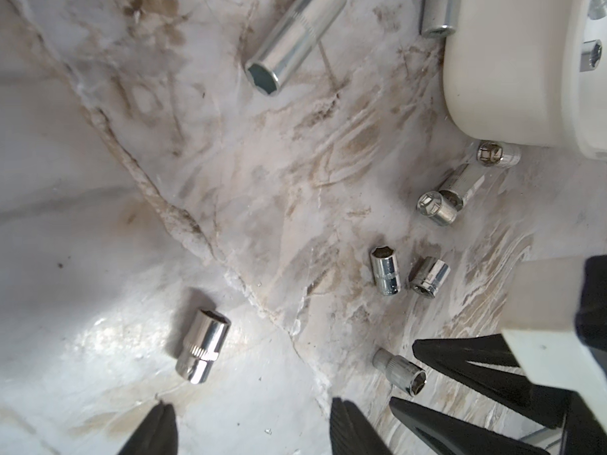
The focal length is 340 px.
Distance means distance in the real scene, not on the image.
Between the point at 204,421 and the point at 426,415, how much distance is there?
11.4cm

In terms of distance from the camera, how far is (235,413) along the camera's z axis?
0.163 m

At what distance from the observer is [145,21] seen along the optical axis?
105 mm

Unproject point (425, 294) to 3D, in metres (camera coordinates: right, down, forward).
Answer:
(0.076, 0.041, 0.230)

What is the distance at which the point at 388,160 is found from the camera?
197 mm

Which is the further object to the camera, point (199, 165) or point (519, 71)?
point (519, 71)

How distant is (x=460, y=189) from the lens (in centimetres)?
22.3

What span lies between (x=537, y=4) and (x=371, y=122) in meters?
0.079

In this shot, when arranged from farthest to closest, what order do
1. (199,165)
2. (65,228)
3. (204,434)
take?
1. (204,434)
2. (199,165)
3. (65,228)

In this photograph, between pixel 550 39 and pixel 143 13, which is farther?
pixel 550 39

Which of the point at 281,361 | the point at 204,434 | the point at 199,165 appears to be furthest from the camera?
the point at 281,361

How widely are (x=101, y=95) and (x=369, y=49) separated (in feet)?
0.415

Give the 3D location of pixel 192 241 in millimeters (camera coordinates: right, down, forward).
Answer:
(-45, 6, 131)

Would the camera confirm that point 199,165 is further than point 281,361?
No

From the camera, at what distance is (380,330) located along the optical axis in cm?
22.5

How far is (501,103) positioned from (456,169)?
0.055 meters

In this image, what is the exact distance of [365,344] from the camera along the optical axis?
0.714 ft

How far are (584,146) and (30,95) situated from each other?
0.224 meters

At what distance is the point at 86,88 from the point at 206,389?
0.125 m

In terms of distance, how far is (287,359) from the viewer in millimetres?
177

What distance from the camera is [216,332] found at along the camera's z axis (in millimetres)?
130

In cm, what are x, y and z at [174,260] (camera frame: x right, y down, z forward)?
(-5.2, 1.2, 12.8)

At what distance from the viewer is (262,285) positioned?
15.8 centimetres
